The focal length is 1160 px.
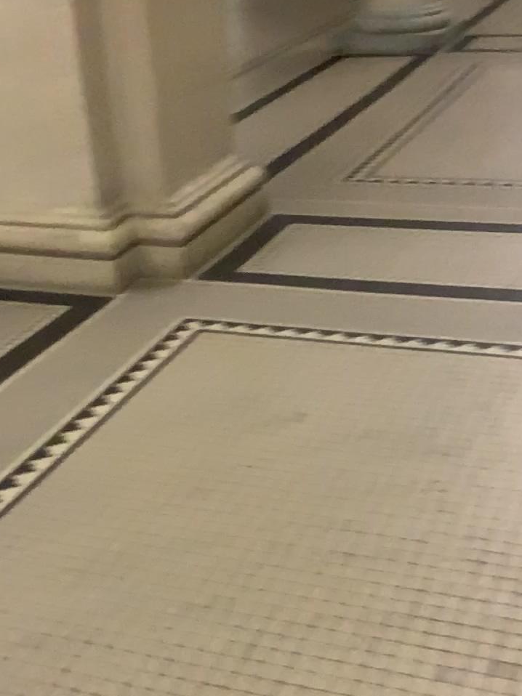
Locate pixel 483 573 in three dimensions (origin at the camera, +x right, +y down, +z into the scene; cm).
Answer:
(45, 45, 232)

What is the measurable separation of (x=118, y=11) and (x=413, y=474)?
1991 millimetres

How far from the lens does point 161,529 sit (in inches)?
100

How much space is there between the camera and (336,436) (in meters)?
2.93

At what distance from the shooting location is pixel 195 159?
421 centimetres

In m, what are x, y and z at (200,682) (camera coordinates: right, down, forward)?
(-0.11, 0.60, 2.05)

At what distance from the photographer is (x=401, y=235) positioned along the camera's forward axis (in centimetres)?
432

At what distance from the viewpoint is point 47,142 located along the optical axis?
4.08 meters

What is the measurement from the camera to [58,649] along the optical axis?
2.16m

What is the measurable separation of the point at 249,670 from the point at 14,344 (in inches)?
71.9

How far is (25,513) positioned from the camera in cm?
265

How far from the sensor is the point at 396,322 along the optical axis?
3597 mm

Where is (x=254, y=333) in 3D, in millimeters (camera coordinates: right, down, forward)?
(-19, -43, 3587)

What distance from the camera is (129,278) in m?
4.07
